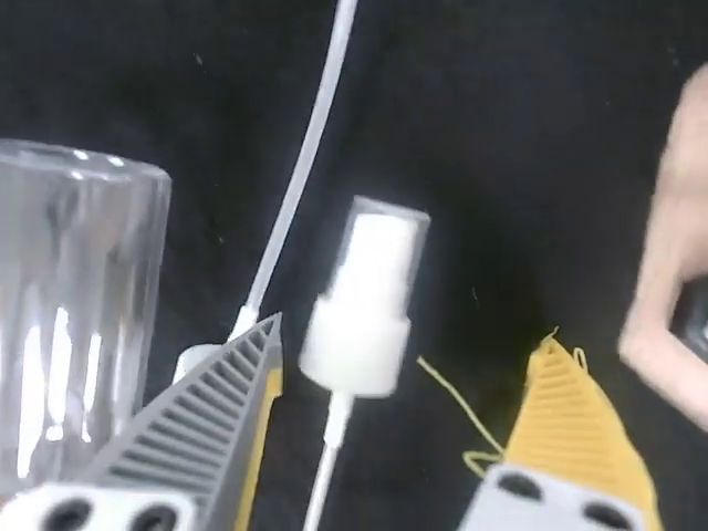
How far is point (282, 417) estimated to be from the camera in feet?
0.469

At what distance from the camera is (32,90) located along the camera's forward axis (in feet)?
0.472

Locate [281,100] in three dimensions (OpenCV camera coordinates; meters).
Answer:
(-0.016, -0.042, 0.133)

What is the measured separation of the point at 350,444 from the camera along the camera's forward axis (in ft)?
0.461

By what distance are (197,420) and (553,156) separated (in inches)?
3.98

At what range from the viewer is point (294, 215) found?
13.5 centimetres

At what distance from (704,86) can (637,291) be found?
50mm

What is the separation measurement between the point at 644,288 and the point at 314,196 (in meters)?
0.085

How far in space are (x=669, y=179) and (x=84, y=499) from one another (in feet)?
0.443

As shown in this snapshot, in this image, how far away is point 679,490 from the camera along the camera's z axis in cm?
12.8

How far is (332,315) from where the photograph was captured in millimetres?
119

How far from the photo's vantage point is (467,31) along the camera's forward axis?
12.5 centimetres

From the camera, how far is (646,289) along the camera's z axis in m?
0.124

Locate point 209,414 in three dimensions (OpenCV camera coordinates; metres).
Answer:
(-0.025, 0.030, 0.096)

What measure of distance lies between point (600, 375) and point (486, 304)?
3.3 cm

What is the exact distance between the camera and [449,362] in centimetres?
13.4

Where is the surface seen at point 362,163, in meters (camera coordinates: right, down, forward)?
(0.006, -0.025, 0.131)

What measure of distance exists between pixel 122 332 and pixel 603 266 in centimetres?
12.8
